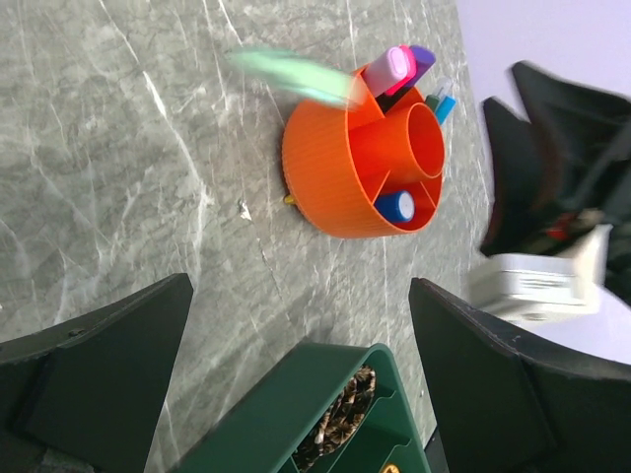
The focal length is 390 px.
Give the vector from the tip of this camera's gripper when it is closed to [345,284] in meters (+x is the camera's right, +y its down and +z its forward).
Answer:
(0.040, 0.032, 0.274)

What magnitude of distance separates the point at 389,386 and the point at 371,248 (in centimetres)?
16.8

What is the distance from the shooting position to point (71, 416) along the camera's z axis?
7.8 centimetres

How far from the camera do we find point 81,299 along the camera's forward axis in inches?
9.18

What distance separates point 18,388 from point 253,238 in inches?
10.65

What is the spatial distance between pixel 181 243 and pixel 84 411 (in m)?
0.210

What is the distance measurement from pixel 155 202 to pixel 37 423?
21.9 cm

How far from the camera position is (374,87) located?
0.995 ft

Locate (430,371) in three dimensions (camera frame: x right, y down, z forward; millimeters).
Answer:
(37, 43, 123)

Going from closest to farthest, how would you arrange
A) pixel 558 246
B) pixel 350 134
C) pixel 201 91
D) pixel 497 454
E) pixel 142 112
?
1. pixel 497 454
2. pixel 558 246
3. pixel 142 112
4. pixel 201 91
5. pixel 350 134

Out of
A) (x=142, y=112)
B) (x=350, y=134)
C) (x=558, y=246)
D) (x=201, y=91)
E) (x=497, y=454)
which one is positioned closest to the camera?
(x=497, y=454)

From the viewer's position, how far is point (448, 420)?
0.107 m

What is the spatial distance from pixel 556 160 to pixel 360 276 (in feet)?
0.844

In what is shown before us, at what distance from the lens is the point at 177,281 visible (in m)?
0.138

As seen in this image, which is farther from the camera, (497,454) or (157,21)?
(157,21)

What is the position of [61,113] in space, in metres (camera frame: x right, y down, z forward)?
(-0.151, -0.075, 0.229)

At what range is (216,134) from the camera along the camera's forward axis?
0.308m

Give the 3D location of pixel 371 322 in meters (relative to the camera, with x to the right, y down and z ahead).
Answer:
(0.067, 0.099, 0.456)

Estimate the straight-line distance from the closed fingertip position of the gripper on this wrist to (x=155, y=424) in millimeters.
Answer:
66

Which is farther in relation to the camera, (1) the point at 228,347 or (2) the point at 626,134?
(1) the point at 228,347

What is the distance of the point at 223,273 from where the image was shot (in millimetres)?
309

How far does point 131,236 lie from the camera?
25.7cm

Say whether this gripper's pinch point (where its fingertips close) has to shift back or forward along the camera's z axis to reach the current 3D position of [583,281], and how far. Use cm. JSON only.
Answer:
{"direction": "forward", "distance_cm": 4.7}

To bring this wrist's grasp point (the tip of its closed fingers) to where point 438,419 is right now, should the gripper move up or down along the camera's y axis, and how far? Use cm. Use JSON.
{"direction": "down", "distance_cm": 3.6}

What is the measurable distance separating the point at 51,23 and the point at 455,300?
27.1 cm

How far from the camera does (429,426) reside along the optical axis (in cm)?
55.7

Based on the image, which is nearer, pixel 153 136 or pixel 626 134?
pixel 626 134
